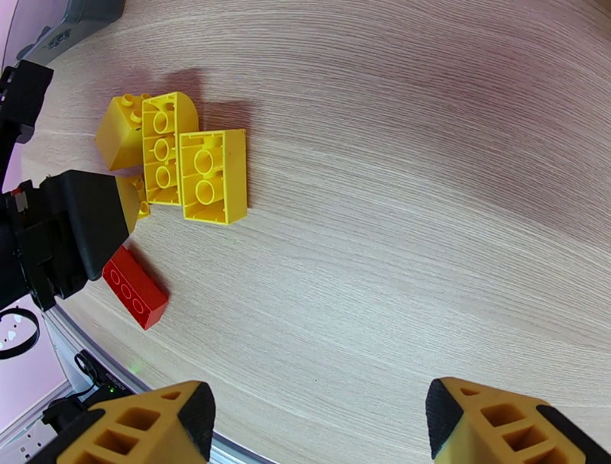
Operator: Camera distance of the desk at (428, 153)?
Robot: 135 mm
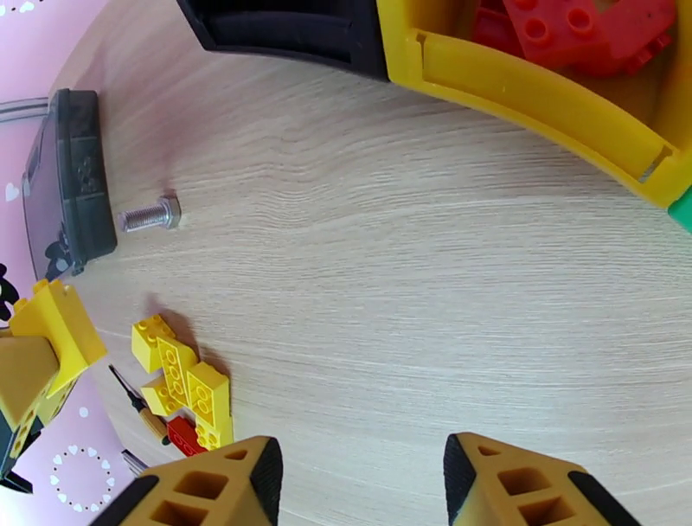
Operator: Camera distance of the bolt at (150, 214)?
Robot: 231 mm
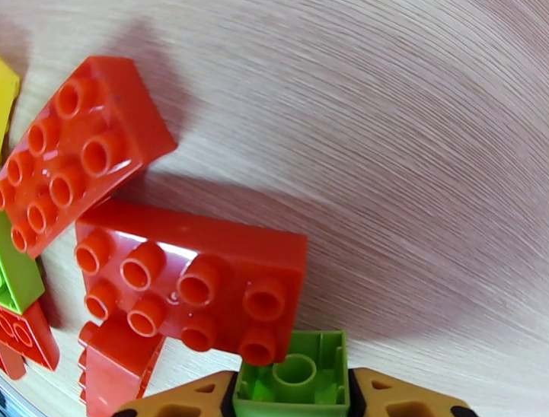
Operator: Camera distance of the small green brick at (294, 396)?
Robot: 77 mm
